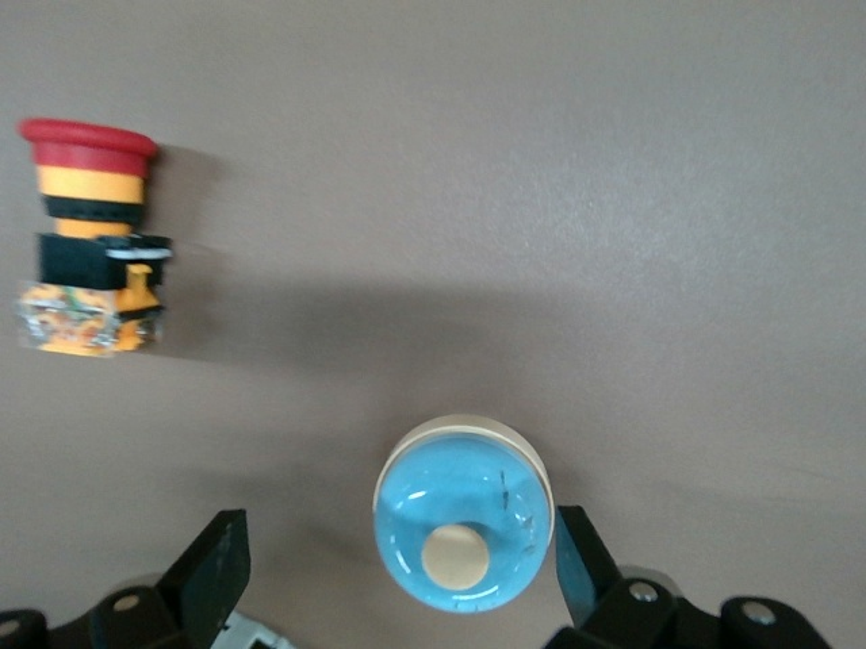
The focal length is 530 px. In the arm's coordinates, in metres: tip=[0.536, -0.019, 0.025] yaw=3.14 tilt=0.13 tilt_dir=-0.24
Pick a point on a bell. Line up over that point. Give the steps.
Bell: pixel (463, 532)
Going straight down, the gripper lands at: (401, 517)
Gap right in the image ≈ 0.020 m
Gap up in the image ≈ -0.001 m
Image right, in the arm's axes = (cos(yaw), sin(yaw)) = (cos(3.14), sin(3.14)) = (-1.000, 0.002)
Image up, in the arm's axes = (-sin(yaw), cos(yaw)) = (-0.002, -1.000)
Move = gap right × image right + gap up × image up = 0.020 × (-1.000, 0.002) + (-0.001) × (-0.002, -1.000) = (-0.020, 0.001) m
New position = tip + move = (0.536, -0.019) + (-0.020, 0.001) = (0.516, -0.018) m
Distance to move = √((-0.020)² + 0.001²) = 0.02002 m
Lined up before the move (within 0.02 m)? 0.02002 ≥ 0.02, so no
